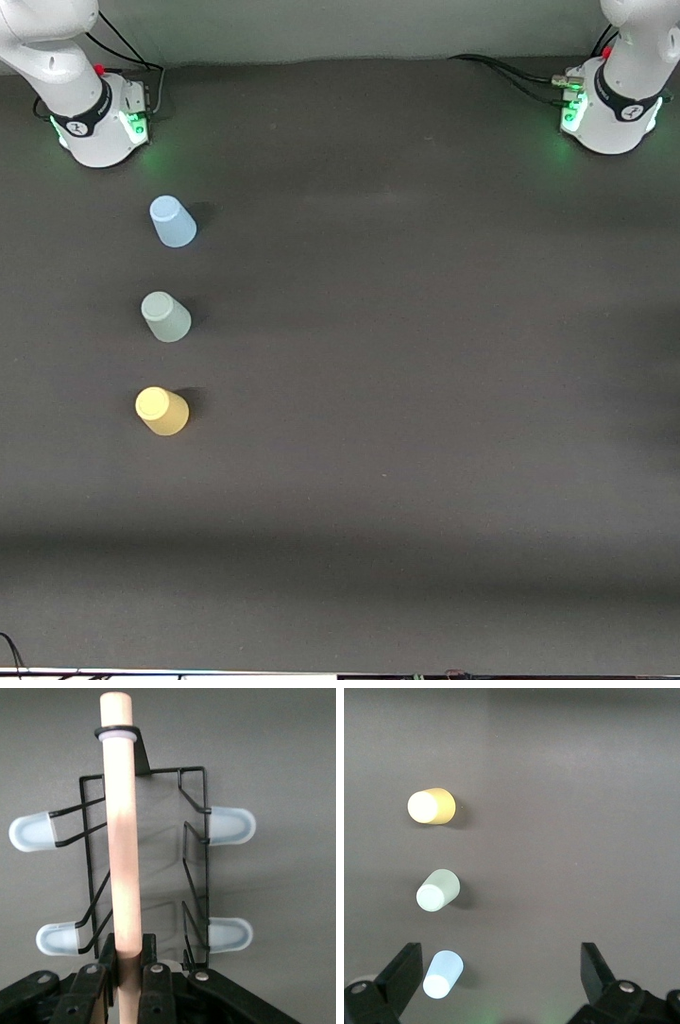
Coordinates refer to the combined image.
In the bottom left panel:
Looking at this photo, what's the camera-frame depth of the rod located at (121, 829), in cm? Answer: 11.8 cm
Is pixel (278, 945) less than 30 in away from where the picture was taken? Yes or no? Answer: Yes
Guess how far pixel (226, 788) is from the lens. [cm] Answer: 28.5 cm
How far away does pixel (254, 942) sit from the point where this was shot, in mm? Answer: 311 mm
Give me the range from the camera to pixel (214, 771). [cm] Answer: 28.2 cm
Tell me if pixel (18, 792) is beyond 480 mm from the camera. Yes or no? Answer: No
